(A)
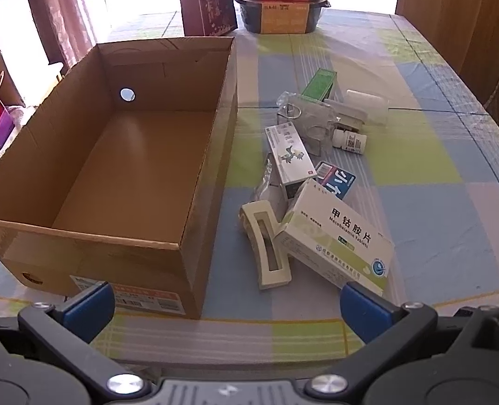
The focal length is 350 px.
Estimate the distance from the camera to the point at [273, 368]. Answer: I'd say 295 millimetres.
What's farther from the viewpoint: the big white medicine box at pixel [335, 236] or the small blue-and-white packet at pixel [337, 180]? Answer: That's the small blue-and-white packet.
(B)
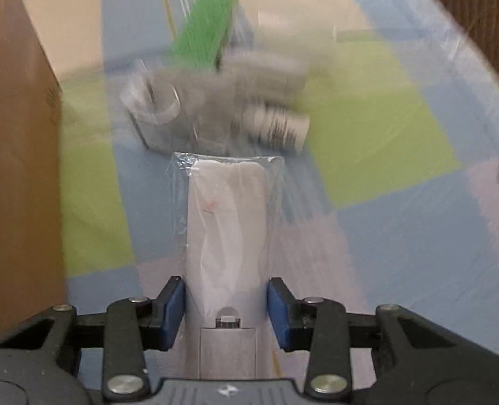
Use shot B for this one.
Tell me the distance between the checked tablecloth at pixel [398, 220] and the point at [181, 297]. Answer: 191 millimetres
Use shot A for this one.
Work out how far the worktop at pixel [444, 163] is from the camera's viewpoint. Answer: The camera is 463 millimetres from the worktop at pixel [444, 163].
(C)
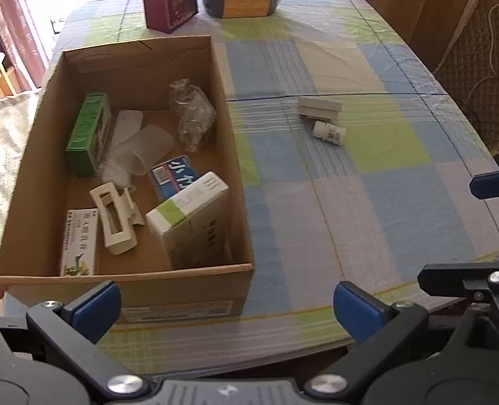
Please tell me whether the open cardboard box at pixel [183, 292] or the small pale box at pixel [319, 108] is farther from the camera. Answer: Farther: the small pale box
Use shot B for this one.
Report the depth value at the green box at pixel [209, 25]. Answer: Depth: 236 millimetres.
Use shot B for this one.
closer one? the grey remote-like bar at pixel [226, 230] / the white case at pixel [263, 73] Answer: I'd say the grey remote-like bar.
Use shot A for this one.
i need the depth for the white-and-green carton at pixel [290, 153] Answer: It's about 400 millimetres away.
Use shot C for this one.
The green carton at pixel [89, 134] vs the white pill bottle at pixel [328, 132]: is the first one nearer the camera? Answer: yep
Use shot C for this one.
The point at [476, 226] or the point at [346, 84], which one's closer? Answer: Going with the point at [476, 226].
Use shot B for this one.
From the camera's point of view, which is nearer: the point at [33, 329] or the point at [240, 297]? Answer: Should be the point at [33, 329].
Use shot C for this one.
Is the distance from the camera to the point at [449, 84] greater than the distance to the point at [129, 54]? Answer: yep
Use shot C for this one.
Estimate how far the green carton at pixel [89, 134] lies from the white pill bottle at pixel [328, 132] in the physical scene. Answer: Roughly 335 millimetres in a straight line.
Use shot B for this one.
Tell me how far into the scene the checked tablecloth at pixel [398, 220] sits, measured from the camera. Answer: Approximately 258 millimetres.
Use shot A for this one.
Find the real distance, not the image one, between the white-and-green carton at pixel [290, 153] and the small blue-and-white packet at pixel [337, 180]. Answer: About 63 millimetres apart.
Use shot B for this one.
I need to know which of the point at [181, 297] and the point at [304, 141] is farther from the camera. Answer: The point at [304, 141], by depth.
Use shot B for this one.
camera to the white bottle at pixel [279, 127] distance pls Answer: About 248 millimetres from the camera.
